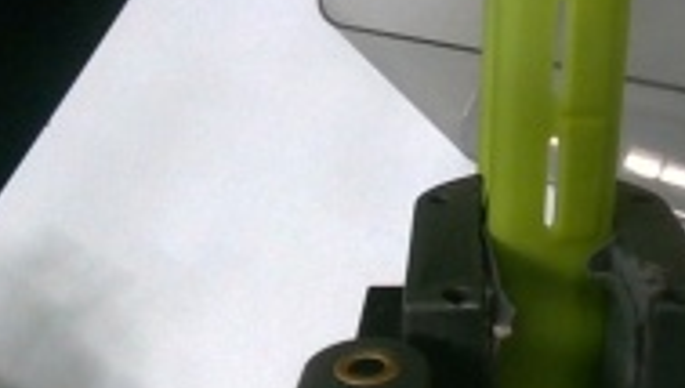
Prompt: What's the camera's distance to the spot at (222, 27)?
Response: 47 cm

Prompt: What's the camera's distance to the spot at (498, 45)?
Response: 9 cm

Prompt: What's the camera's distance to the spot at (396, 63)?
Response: 25 cm

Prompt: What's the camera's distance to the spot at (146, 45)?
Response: 50 cm

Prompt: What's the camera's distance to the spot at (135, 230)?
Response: 43 cm

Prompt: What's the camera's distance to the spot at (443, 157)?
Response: 33 cm

